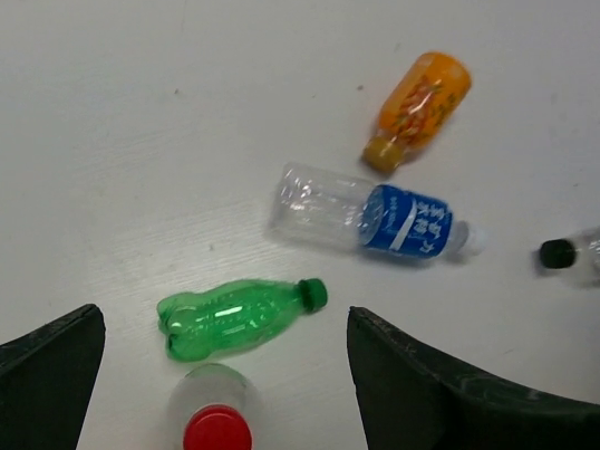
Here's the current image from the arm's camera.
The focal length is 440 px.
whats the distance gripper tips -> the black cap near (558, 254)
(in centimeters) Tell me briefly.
Approximately 43.6 cm.

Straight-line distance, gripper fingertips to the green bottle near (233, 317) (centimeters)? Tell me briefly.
Close to 23.1 cm.

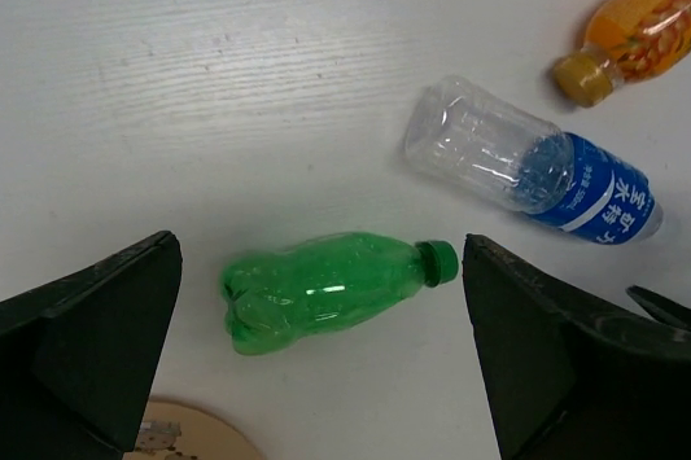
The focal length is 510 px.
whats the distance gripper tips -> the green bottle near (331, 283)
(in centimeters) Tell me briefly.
Approximately 16.2 cm.

